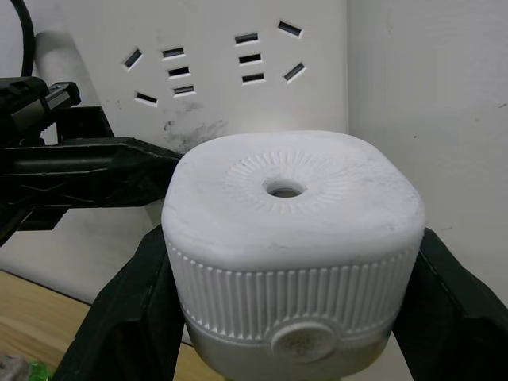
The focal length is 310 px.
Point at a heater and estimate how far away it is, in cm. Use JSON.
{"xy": [294, 230], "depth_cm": 5.8}
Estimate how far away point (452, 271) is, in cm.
6.5
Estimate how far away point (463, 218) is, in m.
0.19
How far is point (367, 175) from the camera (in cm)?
7.4
